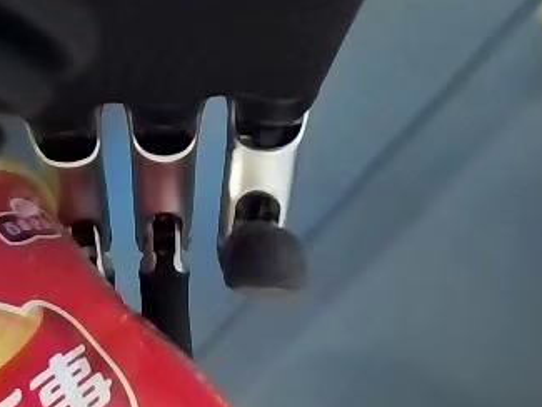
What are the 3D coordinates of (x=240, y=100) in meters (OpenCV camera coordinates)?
(-0.006, -0.020, 0.109)

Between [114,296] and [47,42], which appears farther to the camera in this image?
[114,296]

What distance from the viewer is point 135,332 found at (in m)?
0.089

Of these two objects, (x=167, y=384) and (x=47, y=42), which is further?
(x=167, y=384)

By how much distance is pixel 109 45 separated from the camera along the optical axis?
2.90 inches

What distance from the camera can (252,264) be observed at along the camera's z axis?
0.379ft

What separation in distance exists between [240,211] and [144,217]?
2.7cm

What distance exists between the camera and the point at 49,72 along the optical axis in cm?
6.3

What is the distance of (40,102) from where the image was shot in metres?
0.065

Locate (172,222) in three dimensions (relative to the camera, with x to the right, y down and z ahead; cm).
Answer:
(-2.5, 0.5, 13.6)

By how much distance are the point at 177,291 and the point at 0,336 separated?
2.48 inches

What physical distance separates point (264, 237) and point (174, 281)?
3.2 centimetres

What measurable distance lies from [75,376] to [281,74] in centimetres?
5.9

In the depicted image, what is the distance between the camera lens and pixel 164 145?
0.121 meters

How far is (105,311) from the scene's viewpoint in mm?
90

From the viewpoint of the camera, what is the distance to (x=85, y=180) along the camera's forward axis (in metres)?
0.128

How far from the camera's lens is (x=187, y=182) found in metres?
0.133

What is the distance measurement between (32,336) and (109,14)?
5.0 cm

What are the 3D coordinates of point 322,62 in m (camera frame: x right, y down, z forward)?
(0.007, -0.022, 0.094)
